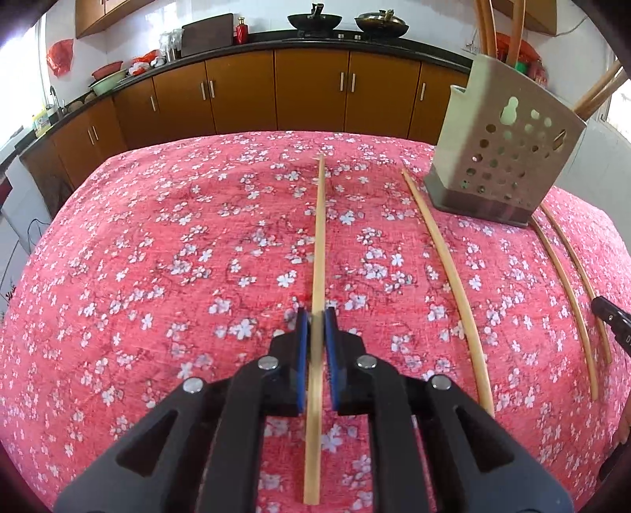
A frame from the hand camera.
Report the depth value at the spot at pixel [179, 133].
122.4 centimeters
What's the z-distance of the loose chopstick near [446, 261] from the camera?
15.1 centimeters
Distance from camera to the spot at pixel [265, 53]: does it exceed 200 centimeters?
nope
Looking at this photo, would you say the spot at pixel [335, 108] is nearer to the camera than the perforated utensil holder near [501, 158]?
nope
Depth estimate for the spot at pixel [292, 336], please.
9.4 centimeters
Could you figure out which of the spot at pixel [273, 90] and the spot at pixel [289, 150] is farther away?
the spot at pixel [273, 90]
So how far away from us is the spot at pixel [384, 268] in this picture?
15.1 centimeters
Kindly provide the distance between the perforated utensil holder near [501, 158] and the loose chopstick near [446, 261].
10.4 centimeters
